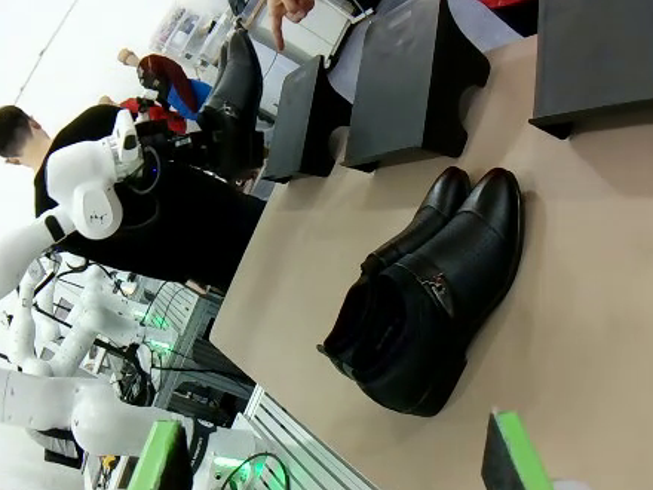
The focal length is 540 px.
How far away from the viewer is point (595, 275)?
0.42 meters

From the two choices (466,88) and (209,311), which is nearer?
(466,88)

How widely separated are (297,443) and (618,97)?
82.0 cm

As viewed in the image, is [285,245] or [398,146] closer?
[398,146]

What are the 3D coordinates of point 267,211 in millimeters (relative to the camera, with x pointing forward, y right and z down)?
(1268, -138, -80)

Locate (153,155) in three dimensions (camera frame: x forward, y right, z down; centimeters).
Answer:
(95.2, -31.8, -16.9)

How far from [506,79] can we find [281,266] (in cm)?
56.6

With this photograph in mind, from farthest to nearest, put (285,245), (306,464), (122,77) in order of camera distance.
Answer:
(122,77), (285,245), (306,464)

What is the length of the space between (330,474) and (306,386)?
20.4 centimetres

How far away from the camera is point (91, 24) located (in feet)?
16.08

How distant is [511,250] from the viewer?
50.6cm

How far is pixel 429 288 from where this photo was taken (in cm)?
48.5

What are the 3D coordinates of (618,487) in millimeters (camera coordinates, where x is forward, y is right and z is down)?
(315, 209, 169)

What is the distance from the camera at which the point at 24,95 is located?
15.271 ft

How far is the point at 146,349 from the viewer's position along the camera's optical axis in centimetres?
213.9

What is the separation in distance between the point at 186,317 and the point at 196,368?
8.64 inches

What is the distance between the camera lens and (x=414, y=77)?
0.69 metres

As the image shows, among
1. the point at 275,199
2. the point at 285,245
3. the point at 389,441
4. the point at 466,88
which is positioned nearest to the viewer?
the point at 389,441

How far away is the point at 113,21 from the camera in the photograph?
5.01 m

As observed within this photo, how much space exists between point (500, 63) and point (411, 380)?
461 mm

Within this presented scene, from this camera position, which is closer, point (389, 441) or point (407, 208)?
point (389, 441)

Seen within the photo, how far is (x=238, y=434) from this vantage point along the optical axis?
109.8 centimetres

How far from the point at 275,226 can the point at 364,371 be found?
2.357 feet
